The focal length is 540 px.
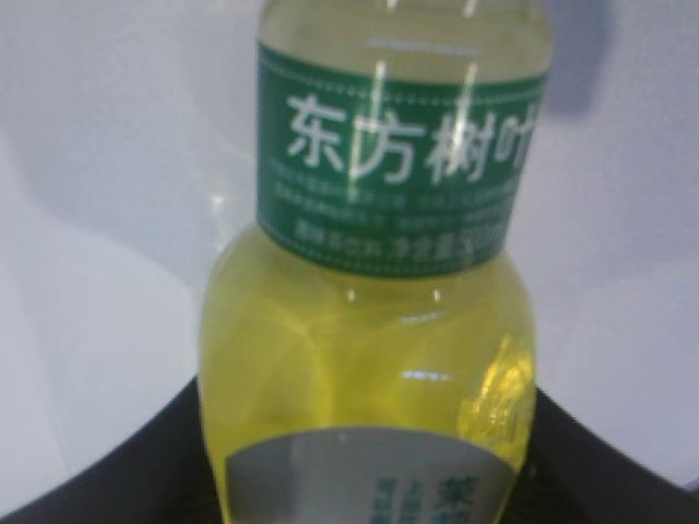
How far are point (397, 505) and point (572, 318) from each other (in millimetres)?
85

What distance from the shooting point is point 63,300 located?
0.453ft

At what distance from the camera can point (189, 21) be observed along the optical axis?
101mm

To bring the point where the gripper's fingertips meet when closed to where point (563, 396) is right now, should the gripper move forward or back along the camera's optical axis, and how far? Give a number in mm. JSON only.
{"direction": "forward", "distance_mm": 40}

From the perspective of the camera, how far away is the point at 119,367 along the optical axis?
15.1cm

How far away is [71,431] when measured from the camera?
167 millimetres

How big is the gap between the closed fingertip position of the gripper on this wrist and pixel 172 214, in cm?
5.8

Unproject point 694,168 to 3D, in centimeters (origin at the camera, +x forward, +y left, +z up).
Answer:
(11.9, -7.6, 1.7)

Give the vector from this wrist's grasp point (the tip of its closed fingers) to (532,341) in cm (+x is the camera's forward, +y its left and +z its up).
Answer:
(2.5, -4.7, 0.6)

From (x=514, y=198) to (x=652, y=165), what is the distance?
0.098ft

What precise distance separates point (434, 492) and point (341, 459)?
0.015m

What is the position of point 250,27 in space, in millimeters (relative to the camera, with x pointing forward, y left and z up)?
(102, 19, 41)

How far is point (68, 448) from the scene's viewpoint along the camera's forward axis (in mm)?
171

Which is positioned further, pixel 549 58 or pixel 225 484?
pixel 549 58

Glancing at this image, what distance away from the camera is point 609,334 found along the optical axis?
14.7cm

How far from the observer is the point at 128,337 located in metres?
0.145

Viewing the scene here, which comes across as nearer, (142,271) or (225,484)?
(225,484)

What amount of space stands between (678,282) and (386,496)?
0.101 meters

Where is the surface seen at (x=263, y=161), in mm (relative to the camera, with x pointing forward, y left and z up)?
(117, 19, 18)

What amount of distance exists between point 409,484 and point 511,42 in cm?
8.3

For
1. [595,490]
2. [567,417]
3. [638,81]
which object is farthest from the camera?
[638,81]

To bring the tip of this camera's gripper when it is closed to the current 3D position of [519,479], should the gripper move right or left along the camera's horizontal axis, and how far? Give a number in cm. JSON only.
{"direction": "right", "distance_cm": 2.4}

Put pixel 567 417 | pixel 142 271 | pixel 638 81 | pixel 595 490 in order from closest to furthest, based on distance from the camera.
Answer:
pixel 595 490 → pixel 567 417 → pixel 638 81 → pixel 142 271

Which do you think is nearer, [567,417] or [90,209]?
[567,417]

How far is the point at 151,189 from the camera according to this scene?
121mm

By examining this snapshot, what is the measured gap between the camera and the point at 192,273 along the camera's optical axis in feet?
0.438

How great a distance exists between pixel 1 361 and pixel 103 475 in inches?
3.95
